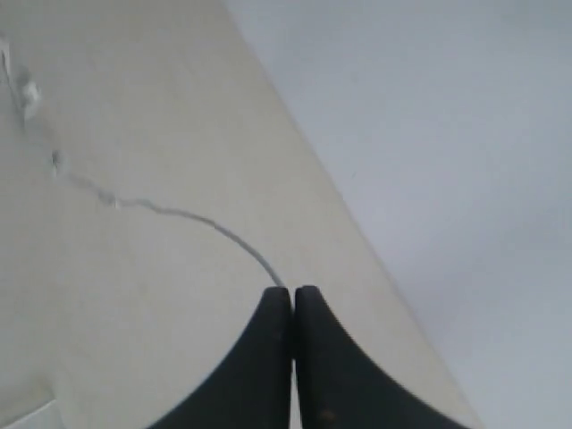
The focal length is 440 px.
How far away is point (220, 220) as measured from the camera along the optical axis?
0.487 m

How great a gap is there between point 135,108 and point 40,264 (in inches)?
7.63

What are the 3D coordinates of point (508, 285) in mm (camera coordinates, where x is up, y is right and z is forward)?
(-84, 213, 424)

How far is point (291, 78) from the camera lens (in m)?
0.566

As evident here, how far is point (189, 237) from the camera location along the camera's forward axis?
1.525 ft

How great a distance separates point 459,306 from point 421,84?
241mm

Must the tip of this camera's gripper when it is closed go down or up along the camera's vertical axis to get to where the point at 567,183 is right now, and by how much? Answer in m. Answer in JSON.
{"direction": "up", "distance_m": 0.045}

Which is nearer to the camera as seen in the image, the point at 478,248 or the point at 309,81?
the point at 478,248

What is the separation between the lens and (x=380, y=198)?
519 mm

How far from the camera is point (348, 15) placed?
462mm

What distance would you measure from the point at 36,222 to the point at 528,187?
17.20 inches

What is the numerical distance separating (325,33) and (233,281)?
0.291m

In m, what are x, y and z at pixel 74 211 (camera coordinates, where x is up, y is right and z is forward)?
(-0.013, -0.202, 0.426)

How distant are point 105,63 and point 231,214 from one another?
223 millimetres

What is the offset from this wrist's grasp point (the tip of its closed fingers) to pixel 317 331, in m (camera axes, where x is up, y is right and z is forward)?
(0.006, 0.005, -0.029)

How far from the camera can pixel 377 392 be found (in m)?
0.069

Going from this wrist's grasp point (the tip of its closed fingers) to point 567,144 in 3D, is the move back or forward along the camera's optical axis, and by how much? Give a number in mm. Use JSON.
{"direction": "forward", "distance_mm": 222}

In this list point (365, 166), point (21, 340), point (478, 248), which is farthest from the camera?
point (365, 166)

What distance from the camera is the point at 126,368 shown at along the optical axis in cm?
39.4

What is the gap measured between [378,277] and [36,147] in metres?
0.406

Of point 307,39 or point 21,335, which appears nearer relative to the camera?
point 21,335

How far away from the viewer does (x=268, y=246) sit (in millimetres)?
501

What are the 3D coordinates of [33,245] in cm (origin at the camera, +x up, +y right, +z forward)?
(-4.3, -22.6, 40.0)

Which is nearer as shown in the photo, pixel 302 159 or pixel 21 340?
pixel 21 340

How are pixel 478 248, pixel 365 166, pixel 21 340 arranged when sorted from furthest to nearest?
pixel 365 166 → pixel 478 248 → pixel 21 340

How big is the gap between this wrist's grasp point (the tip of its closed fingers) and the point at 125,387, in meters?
0.331

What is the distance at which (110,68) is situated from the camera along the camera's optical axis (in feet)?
1.644
